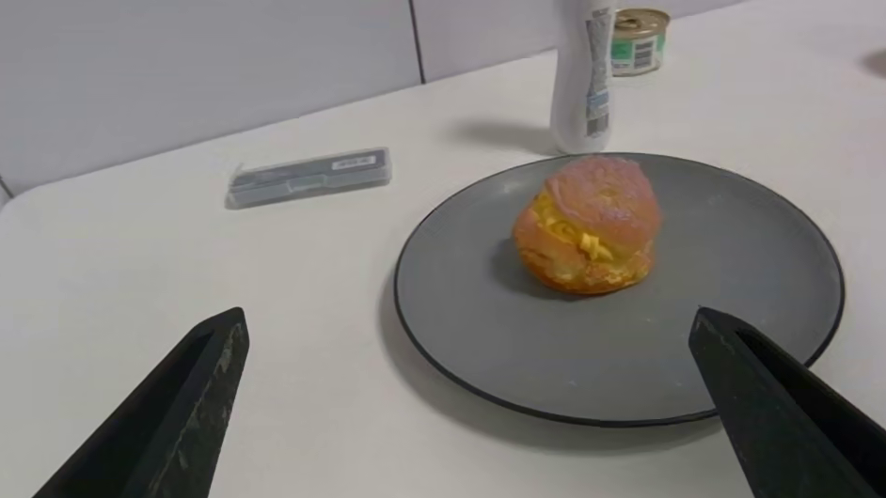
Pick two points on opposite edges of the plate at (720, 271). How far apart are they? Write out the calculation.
Physical span ≈ 22.0 cm
Opposite edges: (391, 290), (844, 290)
Apparent span = 844 - 391 = 453 px
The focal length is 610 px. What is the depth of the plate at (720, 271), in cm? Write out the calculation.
Depth = focal length · physical span / apparent span = 610 · 22.0 / 453 = 29.6 cm
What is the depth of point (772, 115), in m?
0.443
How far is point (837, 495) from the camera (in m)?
0.079
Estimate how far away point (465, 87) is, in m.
0.560
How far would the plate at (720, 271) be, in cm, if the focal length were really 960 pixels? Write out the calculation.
Depth = focal length · physical span / apparent span = 960 · 22.0 / 453 = 46.6 cm
